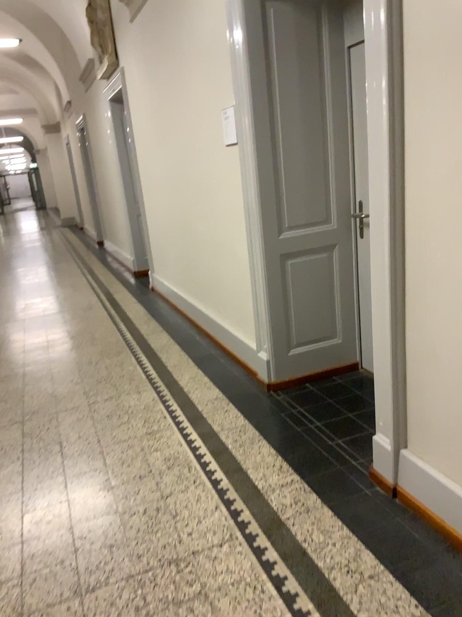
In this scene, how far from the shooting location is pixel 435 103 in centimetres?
160

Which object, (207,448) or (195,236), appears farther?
(195,236)

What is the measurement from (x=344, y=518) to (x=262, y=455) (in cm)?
59

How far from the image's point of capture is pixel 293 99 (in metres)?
2.89

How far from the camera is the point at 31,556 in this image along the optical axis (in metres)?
2.03

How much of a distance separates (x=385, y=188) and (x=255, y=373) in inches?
73.4

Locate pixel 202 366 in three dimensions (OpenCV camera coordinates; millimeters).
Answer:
(-204, 474, 3766)

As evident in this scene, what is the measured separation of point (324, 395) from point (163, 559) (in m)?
1.51

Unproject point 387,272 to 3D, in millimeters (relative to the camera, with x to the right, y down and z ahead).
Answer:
(599, -111, 1948)

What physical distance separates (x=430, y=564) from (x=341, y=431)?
95cm

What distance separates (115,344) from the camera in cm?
448

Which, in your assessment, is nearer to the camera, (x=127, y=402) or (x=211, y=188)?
(x=127, y=402)

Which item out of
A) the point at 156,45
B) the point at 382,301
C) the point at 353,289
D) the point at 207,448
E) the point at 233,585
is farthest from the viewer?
the point at 156,45

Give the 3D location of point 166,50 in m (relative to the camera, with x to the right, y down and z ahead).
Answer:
(-0.52, -2.04, 4.17)

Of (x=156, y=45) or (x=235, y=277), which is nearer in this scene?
(x=235, y=277)

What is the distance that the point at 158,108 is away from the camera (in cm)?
470

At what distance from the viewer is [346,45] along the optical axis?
9.45ft

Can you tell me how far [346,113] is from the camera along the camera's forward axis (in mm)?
3018

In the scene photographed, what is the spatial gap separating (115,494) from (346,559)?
42.6 inches

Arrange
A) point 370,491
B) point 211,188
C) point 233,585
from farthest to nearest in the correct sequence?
1. point 211,188
2. point 370,491
3. point 233,585

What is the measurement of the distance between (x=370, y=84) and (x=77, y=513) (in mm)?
2105

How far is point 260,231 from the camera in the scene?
298 centimetres

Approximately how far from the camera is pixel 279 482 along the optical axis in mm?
2324
